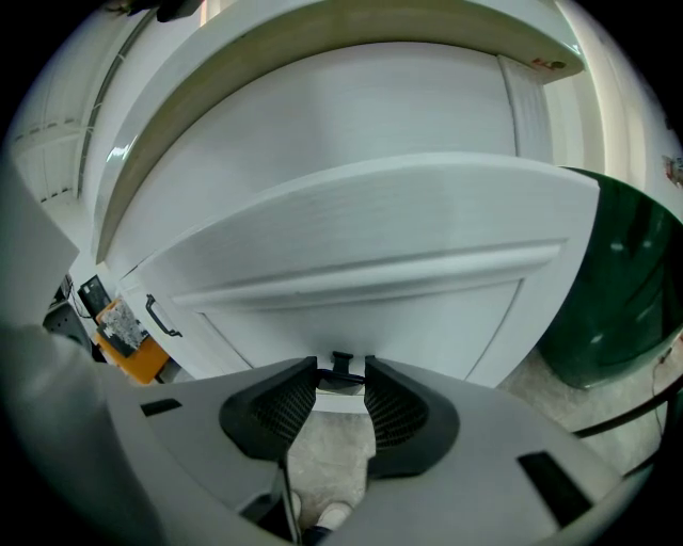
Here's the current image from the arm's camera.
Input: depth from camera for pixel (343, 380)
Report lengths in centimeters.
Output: The depth is 10 cm.
